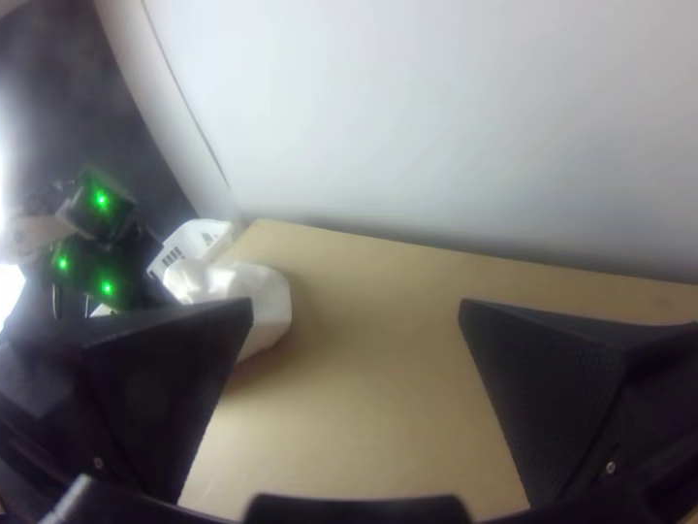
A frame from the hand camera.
Of the two, the spot at (167, 75) and the spot at (355, 313), the one nearest the camera is the spot at (355, 313).
Between the spot at (369, 466) and the spot at (381, 387), the nearer to the camera turns out to be the spot at (369, 466).
The depth at the spot at (582, 300) is 379 millimetres.
The distance separating the spot at (369, 466) and the spot at (381, 387) is roughly 108 millimetres.
